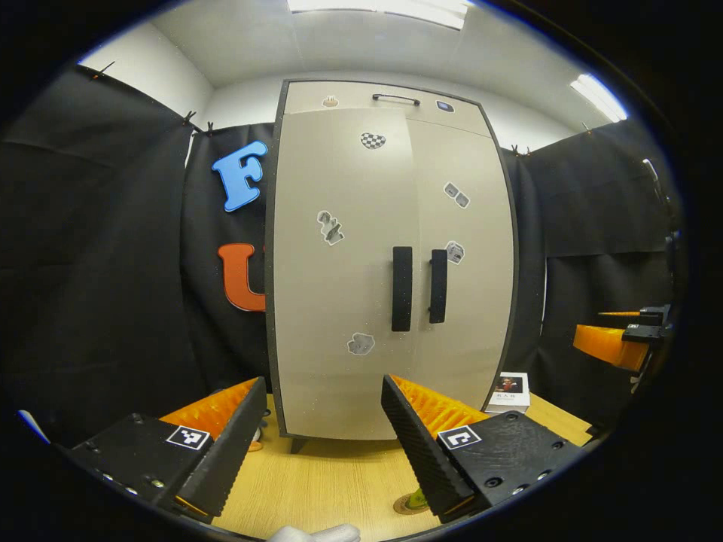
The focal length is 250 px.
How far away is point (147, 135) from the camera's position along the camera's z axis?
0.47 meters

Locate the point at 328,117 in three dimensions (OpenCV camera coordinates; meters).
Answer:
(-0.049, -0.333, 0.368)

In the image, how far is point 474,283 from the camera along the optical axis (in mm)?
417

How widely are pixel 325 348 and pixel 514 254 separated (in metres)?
0.43

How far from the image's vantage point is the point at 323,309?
37.5cm

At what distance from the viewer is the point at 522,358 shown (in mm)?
1008

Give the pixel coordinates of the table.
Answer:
[327, 481]

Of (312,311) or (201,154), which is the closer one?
(312,311)

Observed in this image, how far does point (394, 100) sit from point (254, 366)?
3.861 ft

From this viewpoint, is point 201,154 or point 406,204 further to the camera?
point 201,154

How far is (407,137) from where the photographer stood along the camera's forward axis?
1.187ft

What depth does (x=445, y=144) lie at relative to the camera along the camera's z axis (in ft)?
1.31

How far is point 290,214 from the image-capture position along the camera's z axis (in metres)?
0.37

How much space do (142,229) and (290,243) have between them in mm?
642

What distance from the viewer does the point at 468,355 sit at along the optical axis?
42.9 centimetres

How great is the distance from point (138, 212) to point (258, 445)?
90.1 centimetres

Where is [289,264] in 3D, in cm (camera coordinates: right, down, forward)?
(-11.5, -1.2, 37.3)
